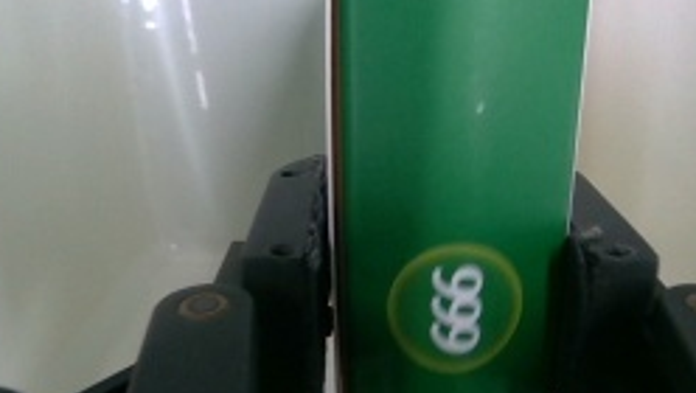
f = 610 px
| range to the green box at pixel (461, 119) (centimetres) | 7.3 |
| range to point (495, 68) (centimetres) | 7.1 |
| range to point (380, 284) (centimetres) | 7.9 |
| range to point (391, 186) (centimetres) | 7.5 |
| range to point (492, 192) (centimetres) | 7.6 |
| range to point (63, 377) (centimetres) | 23.3 |
